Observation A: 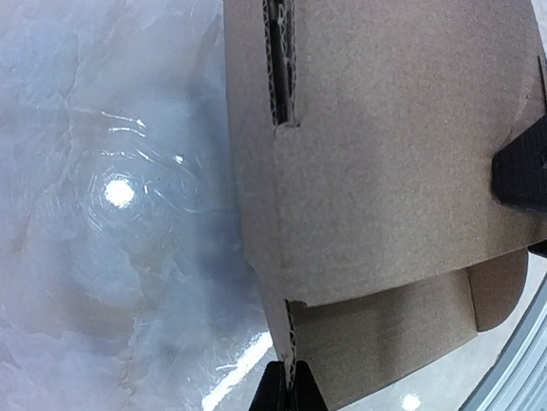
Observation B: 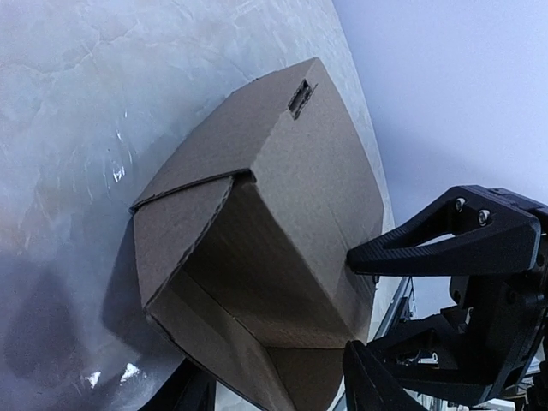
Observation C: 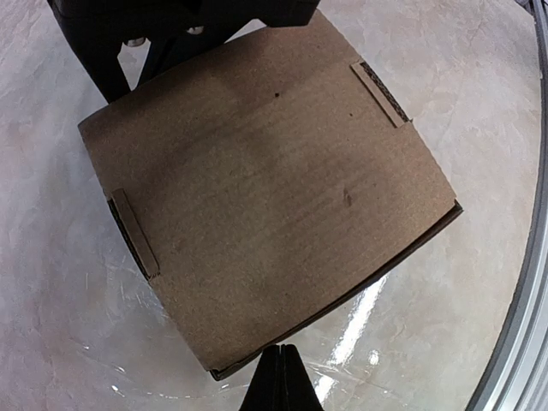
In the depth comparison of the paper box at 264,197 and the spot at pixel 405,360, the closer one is the paper box at 264,197.
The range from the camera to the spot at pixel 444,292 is 6.2 inches.
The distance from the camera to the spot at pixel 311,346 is 5.8 inches.
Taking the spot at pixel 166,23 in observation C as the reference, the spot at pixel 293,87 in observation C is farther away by 1.6 inches.
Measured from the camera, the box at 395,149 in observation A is 2.8 inches away.
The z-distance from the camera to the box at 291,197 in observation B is 3.7 inches.
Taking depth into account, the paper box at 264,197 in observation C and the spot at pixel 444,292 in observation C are 5.3 inches apart.
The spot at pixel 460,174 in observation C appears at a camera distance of 6.8 inches.
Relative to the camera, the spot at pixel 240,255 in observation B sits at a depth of 4.0 inches.
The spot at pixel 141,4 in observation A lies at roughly 4.5 inches from the camera.
